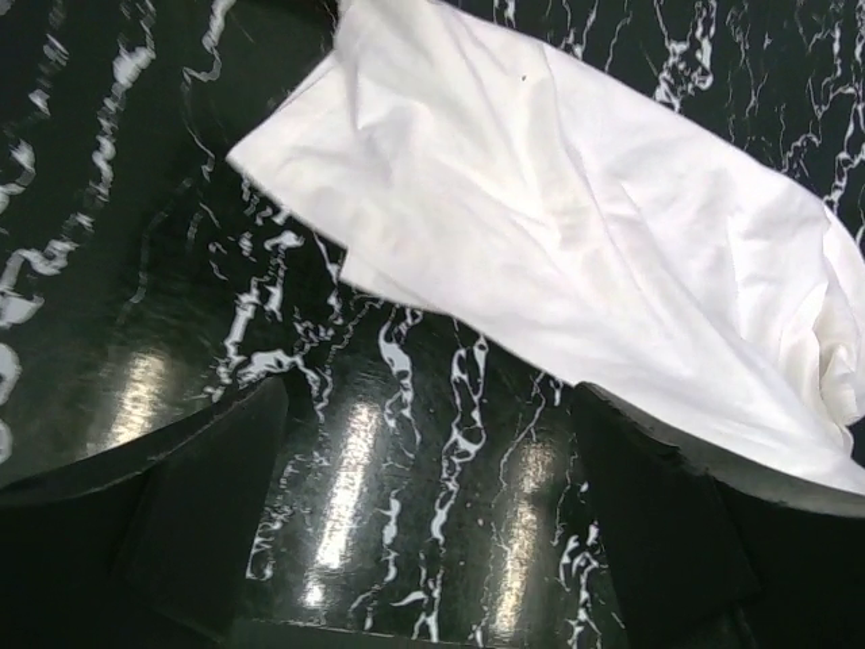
How much approach distance remains between the fingertips and the white cloth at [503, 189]? Give it in millimetres.
Approximately 231 mm
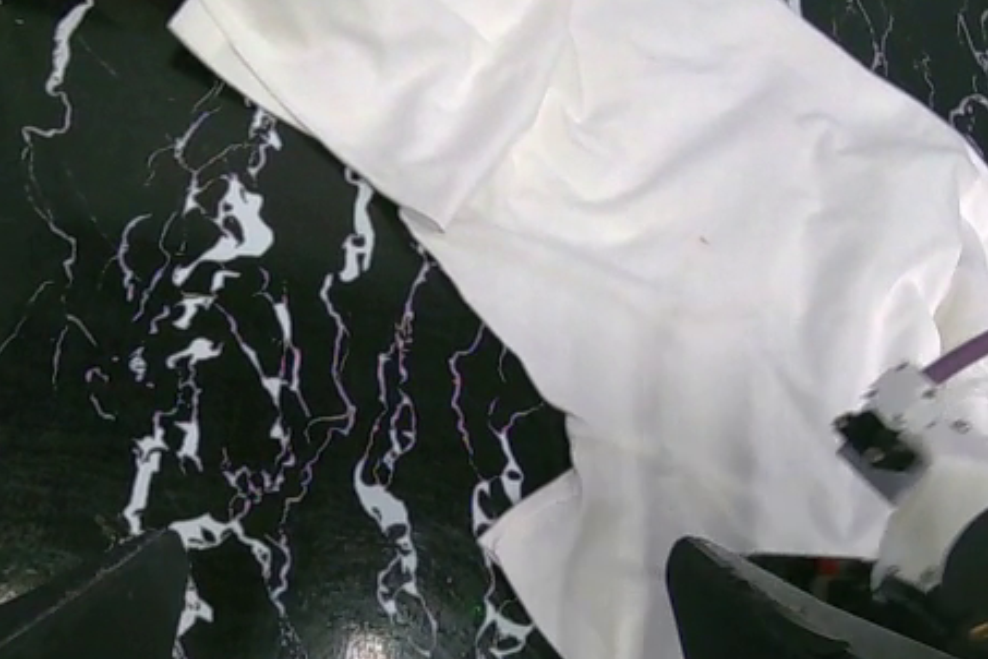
How much approach distance remains between the fingertips and the white cloth at [703, 219]? Give it in millimetres.
Approximately 308 mm
